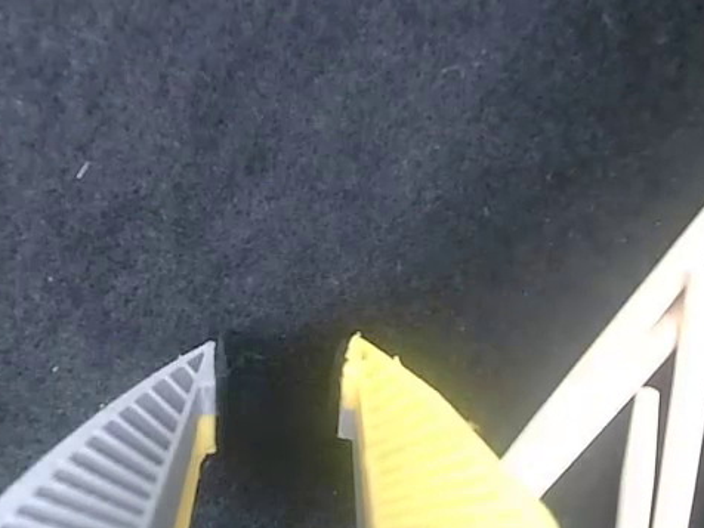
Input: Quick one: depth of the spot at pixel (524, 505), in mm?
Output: approx. 86 mm
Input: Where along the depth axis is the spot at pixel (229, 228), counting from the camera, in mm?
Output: approx. 114 mm
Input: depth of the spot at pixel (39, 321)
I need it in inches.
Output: approx. 4.5 in
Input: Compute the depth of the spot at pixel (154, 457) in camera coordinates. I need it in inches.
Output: approx. 3.5 in
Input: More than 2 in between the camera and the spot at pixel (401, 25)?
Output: yes
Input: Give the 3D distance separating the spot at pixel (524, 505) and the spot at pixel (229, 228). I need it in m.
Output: approx. 0.062 m
